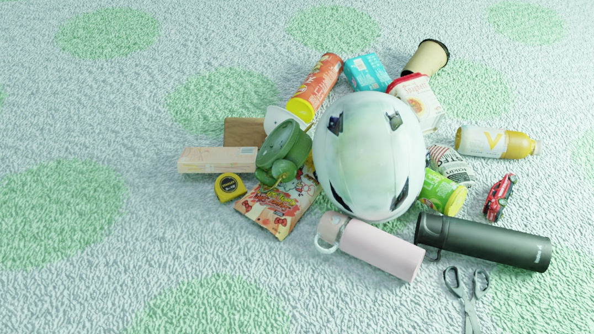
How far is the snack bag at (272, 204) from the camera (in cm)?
102.8
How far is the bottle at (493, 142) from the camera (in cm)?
114.9
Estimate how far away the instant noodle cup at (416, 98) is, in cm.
119.5
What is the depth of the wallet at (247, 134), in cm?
115.3
